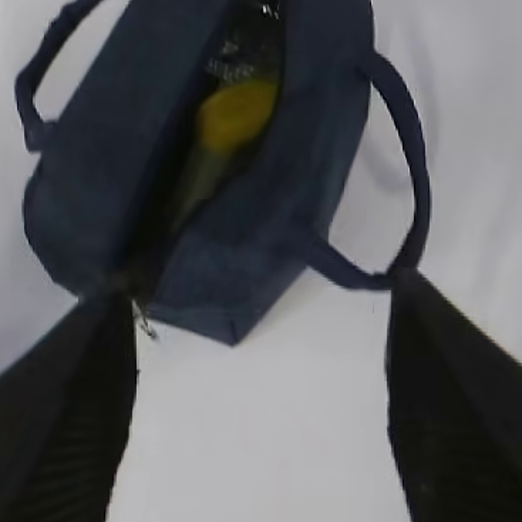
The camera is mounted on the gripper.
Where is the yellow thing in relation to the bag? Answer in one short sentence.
The yellow thing is inside the open bag.

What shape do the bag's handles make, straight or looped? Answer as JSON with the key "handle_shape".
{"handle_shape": "looped"}

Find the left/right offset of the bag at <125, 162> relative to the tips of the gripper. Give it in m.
Left: 0.062 meters

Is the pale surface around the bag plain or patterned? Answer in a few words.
Plain, with no pattern

